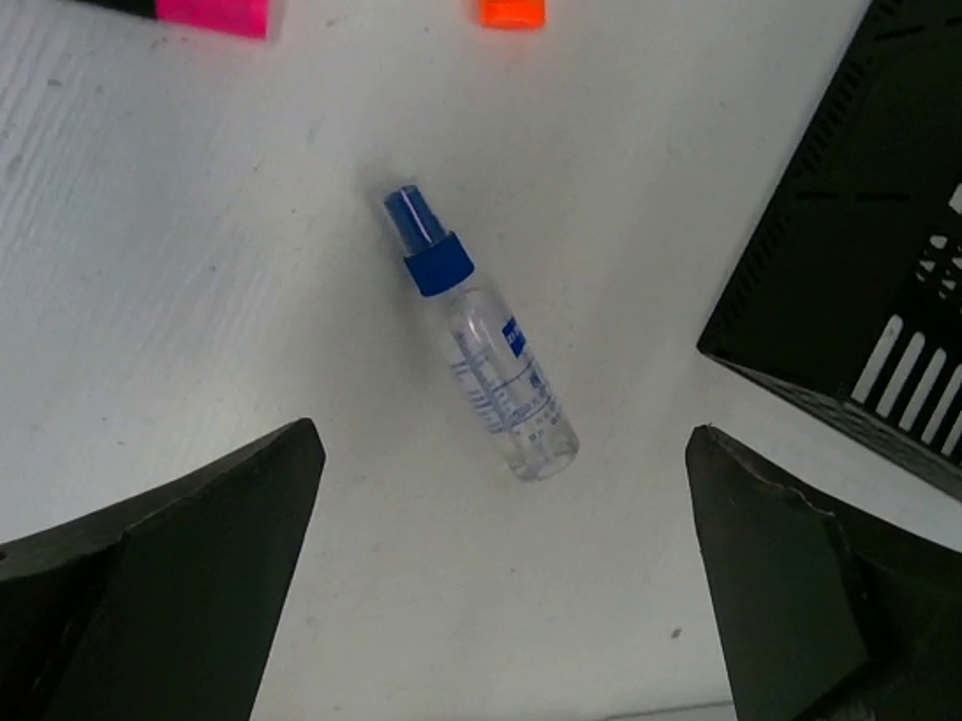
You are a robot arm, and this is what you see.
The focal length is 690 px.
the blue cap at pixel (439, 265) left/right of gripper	left
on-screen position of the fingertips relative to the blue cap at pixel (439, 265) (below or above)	below
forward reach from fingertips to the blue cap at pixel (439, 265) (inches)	4.2
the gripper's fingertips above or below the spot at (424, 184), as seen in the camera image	below
